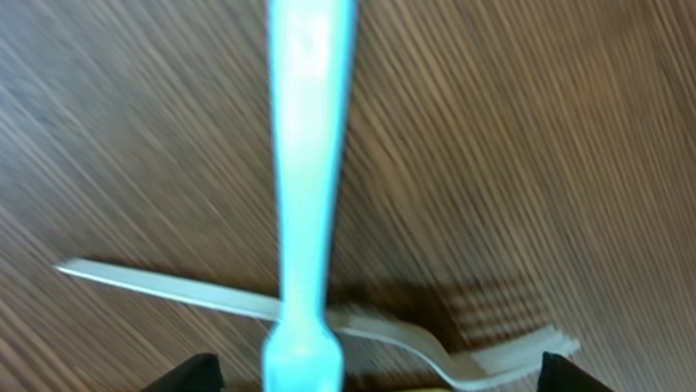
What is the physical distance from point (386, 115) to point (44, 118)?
0.100 m

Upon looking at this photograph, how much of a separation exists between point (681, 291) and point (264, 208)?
6.27 inches

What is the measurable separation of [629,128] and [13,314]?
21.3 centimetres

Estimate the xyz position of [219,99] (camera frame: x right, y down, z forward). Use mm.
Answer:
(-37, -28, 139)

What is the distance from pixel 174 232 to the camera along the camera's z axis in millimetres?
150

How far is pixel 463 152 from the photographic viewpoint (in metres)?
0.146

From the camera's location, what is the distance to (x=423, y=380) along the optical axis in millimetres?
169

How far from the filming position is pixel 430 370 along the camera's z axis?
6.60 inches

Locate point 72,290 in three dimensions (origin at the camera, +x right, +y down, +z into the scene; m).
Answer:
(-0.090, 0.031, 0.154)

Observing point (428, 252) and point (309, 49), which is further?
point (428, 252)

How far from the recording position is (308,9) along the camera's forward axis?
4.83 inches

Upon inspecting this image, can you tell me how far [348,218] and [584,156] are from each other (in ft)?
0.268

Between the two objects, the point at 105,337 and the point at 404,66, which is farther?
the point at 105,337

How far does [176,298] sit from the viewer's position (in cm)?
15.4

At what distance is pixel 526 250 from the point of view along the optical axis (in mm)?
156

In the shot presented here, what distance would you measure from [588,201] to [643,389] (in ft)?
0.299

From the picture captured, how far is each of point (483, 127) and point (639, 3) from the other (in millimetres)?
60

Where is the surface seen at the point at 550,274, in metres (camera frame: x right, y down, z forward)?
(0.074, 0.029, 0.160)

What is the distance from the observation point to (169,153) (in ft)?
0.468

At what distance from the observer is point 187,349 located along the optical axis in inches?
6.35
